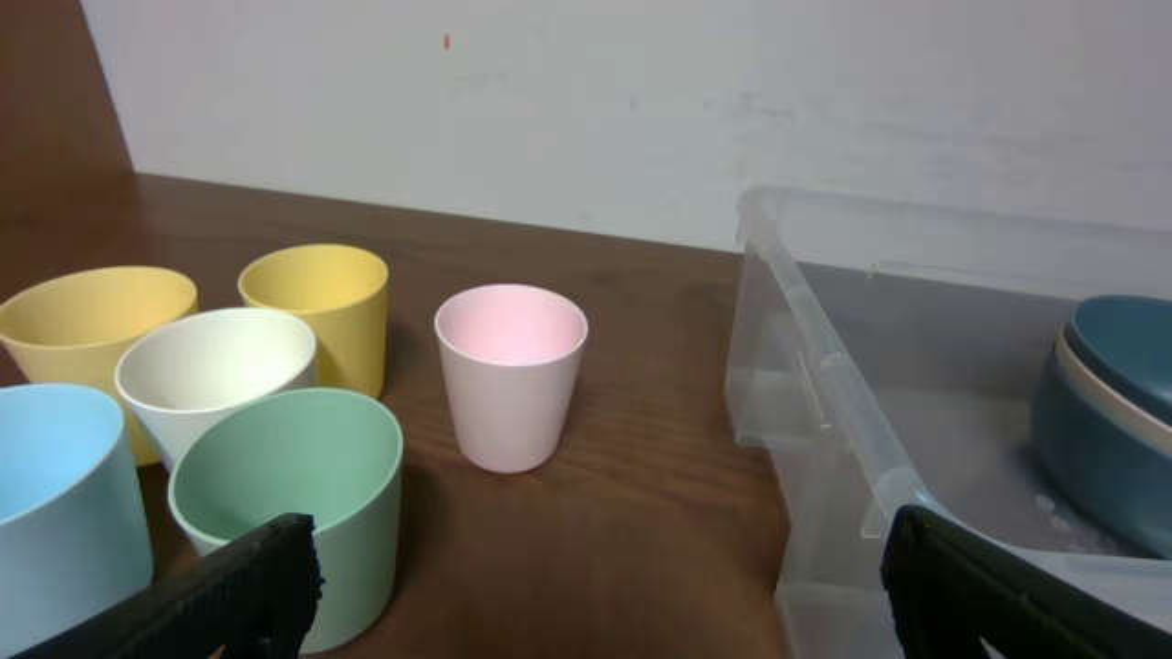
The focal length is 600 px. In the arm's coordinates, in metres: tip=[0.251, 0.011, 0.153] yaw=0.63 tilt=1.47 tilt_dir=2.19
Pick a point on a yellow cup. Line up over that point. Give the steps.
Yellow cup: pixel (83, 313)
Where the gripper would land: below the picture
Gap right in the picture ~ -0.254 m
Gap up in the picture ~ 0.199 m
Picture right, in the arm's axes = (cos(yaw), sin(yaw)) = (cos(0.63), sin(0.63)) = (0.808, 0.589)
Picture up, in the arm's axes = (-sin(yaw), cos(yaw)) = (-0.589, 0.808)
Move = gap right * picture right + gap up * picture up = -0.254 * (0.808, 0.589) + 0.199 * (-0.589, 0.808) = (-0.322, 0.011) m
Target = tip + move = (0.251, 0.011) + (-0.322, 0.011) = (-0.071, 0.022) m
Distance to move = sqrt((-0.322)**2 + 0.011**2) = 0.322 m
Already lined up (within 0.02 m)? 0.322 >= 0.02, so no
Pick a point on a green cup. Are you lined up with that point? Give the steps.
Green cup: pixel (299, 454)
Where the gripper would land: below the picture
Gap right in the picture ~ -0.112 m
Gap up in the picture ~ 0.124 m
Picture right, in the arm's axes = (cos(yaw), sin(yaw)) = (cos(0.63), sin(0.63)) = (0.808, 0.589)
Picture up, in the arm's axes = (-sin(yaw), cos(yaw)) = (-0.589, 0.808)
Move = gap right * picture right + gap up * picture up = -0.112 * (0.808, 0.589) + 0.124 * (-0.589, 0.808) = (-0.164, 0.034) m
Target = tip + move = (0.251, 0.011) + (-0.164, 0.034) = (0.087, 0.045) m
Distance to move = sqrt((-0.164)**2 + 0.034**2) = 0.167 m
Lined up (within 0.02 m)? 0.167 >= 0.02, so no
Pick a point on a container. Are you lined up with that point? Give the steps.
Container: pixel (909, 299)
Where the gripper would land: below the picture
Gap right in the picture ~ 0.218 m
Gap up in the picture ~ 0.279 m
Picture right, in the arm's axes = (cos(yaw), sin(yaw)) = (cos(0.63), sin(0.63)) = (0.808, 0.589)
Picture up, in the arm's axes = (-sin(yaw), cos(yaw)) = (-0.589, 0.808)
Move = gap right * picture right + gap up * picture up = 0.218 * (0.808, 0.589) + 0.279 * (-0.589, 0.808) = (0.012, 0.354) m
Target = tip + move = (0.251, 0.011) + (0.012, 0.354) = (0.263, 0.365) m
Distance to move = sqrt(0.012**2 + 0.354**2) = 0.354 m
Lined up (within 0.02 m)? 0.354 >= 0.02, so no
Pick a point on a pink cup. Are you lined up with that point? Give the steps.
Pink cup: pixel (510, 328)
Where the gripper would land: below the picture
Gap right in the picture ~ -0.034 m
Gap up in the picture ~ 0.228 m
Picture right, in the arm's axes = (cos(yaw), sin(yaw)) = (cos(0.63), sin(0.63)) = (0.808, 0.589)
Picture up, in the arm's axes = (-sin(yaw), cos(yaw)) = (-0.589, 0.808)
Move = gap right * picture right + gap up * picture up = -0.034 * (0.808, 0.589) + 0.228 * (-0.589, 0.808) = (-0.162, 0.164) m
Target = tip + move = (0.251, 0.011) + (-0.162, 0.164) = (0.089, 0.175) m
Distance to move = sqrt((-0.162)**2 + 0.164**2) = 0.231 m
Lined up (within 0.02 m)? 0.231 >= 0.02, so no
